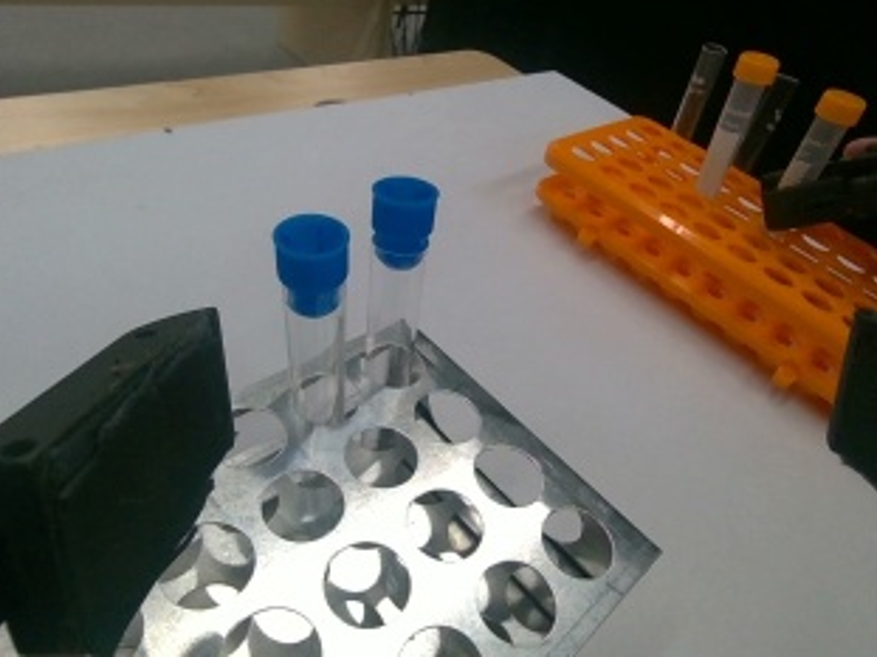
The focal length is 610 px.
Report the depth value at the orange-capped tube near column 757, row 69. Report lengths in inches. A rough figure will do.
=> 13in
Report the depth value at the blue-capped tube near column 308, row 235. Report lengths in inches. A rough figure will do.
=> 5in
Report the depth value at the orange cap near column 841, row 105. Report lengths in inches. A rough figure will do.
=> 12in
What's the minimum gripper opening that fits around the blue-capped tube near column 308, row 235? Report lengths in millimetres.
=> 13mm
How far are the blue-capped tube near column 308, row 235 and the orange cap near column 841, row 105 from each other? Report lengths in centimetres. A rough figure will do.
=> 29cm
